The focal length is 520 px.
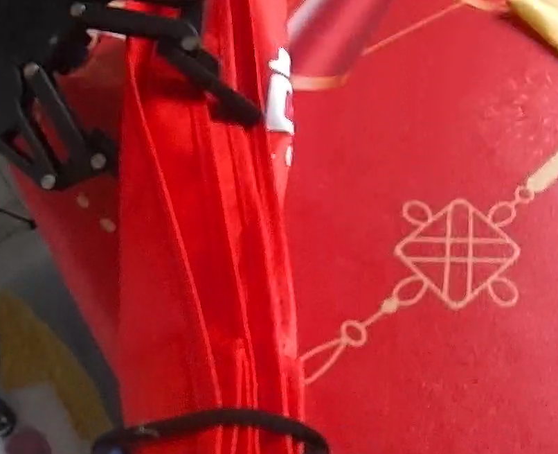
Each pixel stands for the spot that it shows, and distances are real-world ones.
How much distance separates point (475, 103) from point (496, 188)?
0.207 ft

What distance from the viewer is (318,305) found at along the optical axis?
21.5 cm

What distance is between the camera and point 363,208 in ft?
0.793

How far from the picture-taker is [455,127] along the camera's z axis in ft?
0.869

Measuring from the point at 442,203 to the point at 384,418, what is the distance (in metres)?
0.106

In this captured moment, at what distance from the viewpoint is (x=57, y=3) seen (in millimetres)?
196

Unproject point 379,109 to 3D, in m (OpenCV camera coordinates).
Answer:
(0.057, -0.067, 0.281)

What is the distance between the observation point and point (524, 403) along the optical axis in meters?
0.176

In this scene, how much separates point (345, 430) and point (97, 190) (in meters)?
0.189

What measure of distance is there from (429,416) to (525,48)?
0.825ft

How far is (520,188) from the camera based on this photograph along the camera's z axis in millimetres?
236

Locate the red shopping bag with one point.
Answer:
[208,260]

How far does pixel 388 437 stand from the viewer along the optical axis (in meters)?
0.177

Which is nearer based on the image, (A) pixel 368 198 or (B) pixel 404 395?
(B) pixel 404 395

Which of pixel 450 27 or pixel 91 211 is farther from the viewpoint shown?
pixel 450 27

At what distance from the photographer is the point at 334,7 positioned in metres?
0.357

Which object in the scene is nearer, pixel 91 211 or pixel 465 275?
pixel 465 275

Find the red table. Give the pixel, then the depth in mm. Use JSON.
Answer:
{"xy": [511, 121], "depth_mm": 263}

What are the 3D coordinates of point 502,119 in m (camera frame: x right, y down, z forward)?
(0.125, -0.063, 0.264)
